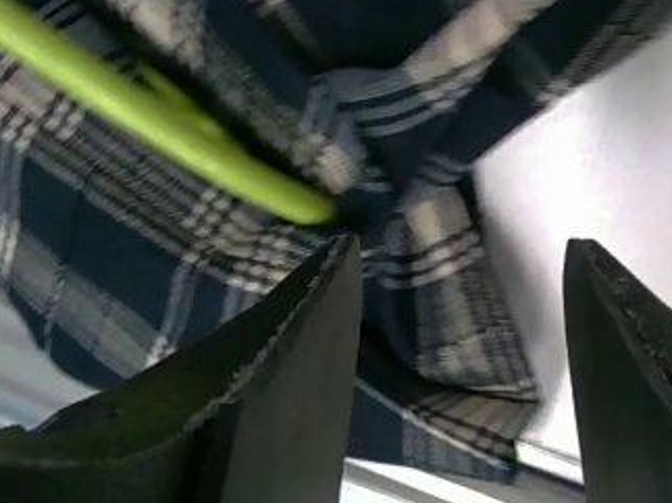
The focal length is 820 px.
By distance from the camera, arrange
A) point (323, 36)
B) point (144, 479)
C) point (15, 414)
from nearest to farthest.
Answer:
point (144, 479)
point (323, 36)
point (15, 414)

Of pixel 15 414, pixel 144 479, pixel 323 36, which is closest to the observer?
pixel 144 479

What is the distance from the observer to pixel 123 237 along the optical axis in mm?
281

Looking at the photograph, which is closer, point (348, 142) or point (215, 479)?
point (215, 479)

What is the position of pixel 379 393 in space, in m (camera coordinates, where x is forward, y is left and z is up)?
(0.288, -0.017, -0.050)

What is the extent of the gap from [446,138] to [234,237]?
0.079 meters

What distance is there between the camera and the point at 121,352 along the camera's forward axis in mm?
310

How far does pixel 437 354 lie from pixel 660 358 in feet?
0.633

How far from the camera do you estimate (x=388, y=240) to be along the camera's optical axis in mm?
263

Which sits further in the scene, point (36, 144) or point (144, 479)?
point (36, 144)

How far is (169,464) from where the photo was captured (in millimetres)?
64

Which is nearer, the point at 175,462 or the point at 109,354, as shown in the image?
the point at 175,462

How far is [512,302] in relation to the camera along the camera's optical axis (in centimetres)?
27.4

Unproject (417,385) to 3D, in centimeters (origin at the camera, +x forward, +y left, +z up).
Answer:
(28.5, -3.0, -4.7)

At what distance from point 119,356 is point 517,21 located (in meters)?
0.192

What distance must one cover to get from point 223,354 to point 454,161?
0.523ft

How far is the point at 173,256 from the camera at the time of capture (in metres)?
0.276

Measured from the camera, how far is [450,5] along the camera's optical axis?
22.1 cm

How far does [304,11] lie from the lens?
0.775ft

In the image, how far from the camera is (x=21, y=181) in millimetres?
290

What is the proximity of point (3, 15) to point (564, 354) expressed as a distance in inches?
7.72

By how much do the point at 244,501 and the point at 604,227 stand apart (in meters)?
0.205

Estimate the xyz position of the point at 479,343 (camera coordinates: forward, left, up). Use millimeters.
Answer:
(270, -49, -31)
